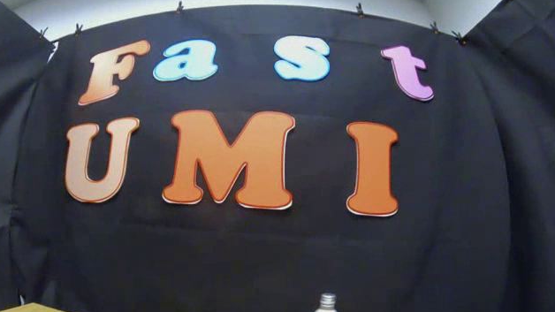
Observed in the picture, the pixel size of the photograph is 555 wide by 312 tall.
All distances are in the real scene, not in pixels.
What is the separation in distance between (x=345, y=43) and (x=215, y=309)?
45.22 inches

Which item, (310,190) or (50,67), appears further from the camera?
(50,67)

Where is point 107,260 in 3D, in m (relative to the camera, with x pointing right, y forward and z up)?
(-0.532, 0.736, -0.351)

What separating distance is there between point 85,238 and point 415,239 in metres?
1.059

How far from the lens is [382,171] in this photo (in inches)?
33.19

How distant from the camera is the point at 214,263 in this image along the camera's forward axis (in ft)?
2.379

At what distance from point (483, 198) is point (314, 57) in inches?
32.34

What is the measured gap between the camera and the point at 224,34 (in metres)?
1.030

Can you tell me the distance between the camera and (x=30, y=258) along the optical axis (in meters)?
0.731

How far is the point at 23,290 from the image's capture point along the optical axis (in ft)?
2.204

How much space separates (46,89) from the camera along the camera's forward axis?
3.174 feet

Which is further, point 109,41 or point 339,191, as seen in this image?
point 109,41

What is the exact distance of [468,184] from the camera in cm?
86.0

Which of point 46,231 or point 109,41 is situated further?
point 109,41

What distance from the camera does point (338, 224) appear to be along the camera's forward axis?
77.7 cm

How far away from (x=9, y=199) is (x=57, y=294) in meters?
0.483

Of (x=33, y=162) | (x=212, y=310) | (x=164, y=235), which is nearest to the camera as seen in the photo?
(x=212, y=310)

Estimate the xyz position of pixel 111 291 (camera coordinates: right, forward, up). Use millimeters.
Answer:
(-520, 703, -464)

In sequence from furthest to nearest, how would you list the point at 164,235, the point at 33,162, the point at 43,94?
the point at 43,94 → the point at 33,162 → the point at 164,235

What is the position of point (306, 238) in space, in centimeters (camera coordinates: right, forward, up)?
(8.2, 75.7, -25.2)

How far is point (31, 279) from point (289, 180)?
104.4 cm

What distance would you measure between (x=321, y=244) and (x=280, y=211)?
0.503 feet

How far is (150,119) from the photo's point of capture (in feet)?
2.876
